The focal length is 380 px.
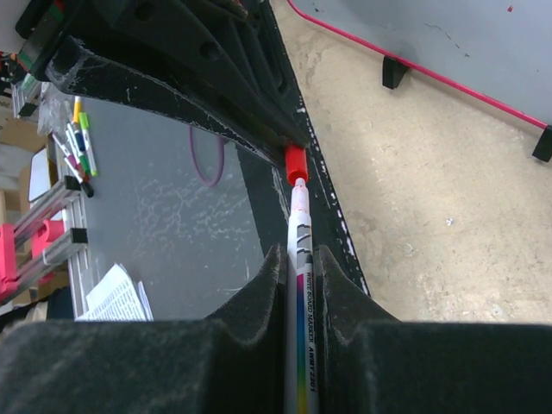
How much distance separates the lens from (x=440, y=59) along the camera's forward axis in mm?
294

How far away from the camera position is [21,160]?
2318 millimetres

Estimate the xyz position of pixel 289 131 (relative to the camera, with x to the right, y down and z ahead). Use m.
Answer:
(0.008, -0.041, 0.205)

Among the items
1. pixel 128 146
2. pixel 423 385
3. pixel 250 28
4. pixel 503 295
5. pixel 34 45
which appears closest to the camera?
pixel 423 385

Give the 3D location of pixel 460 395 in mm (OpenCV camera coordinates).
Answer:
(15, 16, 29)

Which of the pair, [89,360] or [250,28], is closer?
[89,360]

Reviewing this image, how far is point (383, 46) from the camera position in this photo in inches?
13.49

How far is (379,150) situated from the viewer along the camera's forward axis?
1.204ft

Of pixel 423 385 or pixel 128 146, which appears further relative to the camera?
pixel 128 146

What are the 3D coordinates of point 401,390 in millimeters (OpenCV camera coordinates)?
(10, 15, 30)

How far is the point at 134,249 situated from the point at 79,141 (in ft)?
0.91

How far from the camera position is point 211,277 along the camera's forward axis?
0.50 meters

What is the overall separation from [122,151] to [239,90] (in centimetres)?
54.7

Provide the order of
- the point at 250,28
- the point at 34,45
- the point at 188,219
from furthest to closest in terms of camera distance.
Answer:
the point at 188,219 > the point at 250,28 > the point at 34,45

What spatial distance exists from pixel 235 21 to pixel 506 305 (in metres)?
0.28

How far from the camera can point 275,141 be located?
8.28 inches

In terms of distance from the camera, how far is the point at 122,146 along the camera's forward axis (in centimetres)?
66.9

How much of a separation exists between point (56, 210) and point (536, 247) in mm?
834

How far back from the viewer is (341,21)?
1.201 ft

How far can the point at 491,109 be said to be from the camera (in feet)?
1.00

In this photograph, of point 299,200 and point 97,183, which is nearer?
point 299,200

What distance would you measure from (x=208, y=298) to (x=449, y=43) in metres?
0.40

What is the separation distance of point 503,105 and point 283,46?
10.77 inches
